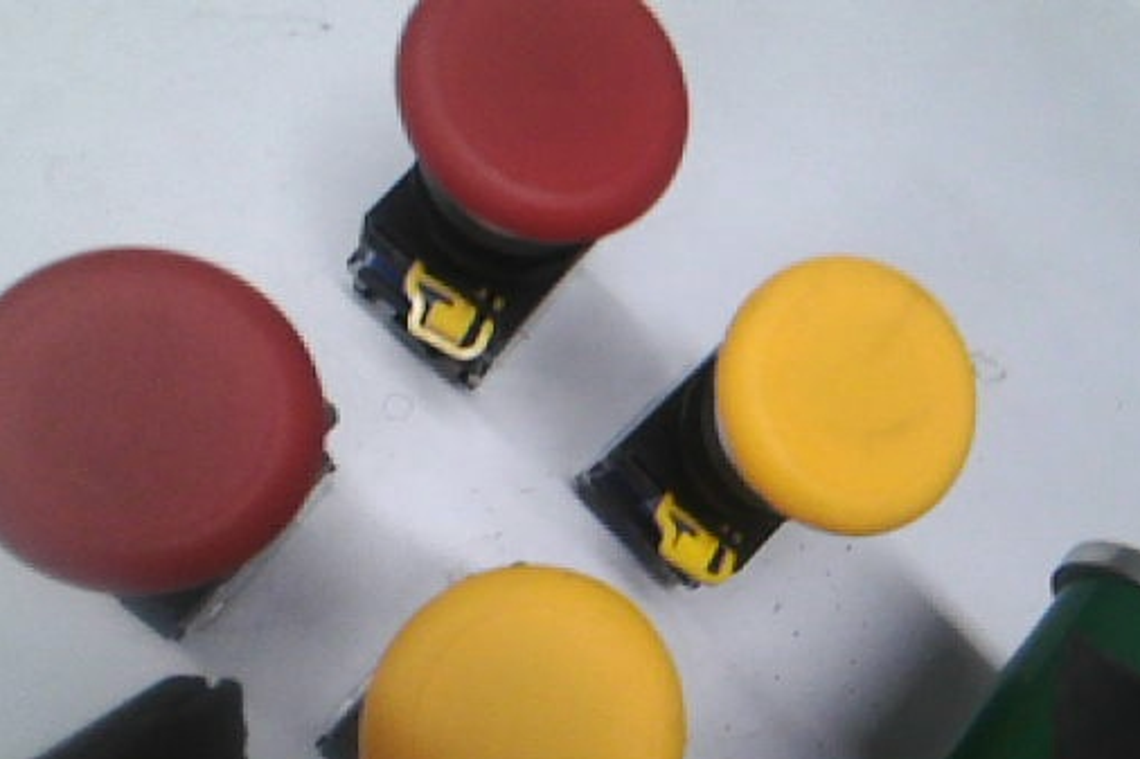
(1) Direction check: does moving the red button @ (138,426) to the yellow button @ (523,719) mean going left or right in the image?
Options: left | right
Solution: right
(2) Should the red button @ (138,426) go down or up in the frame in order to reach the yellow button @ (523,719)?
Options: down | up
Solution: down
(3) Based on the image, is the red button @ (138,426) more than 0.02 metres across?
Options: Yes | No
Solution: Yes
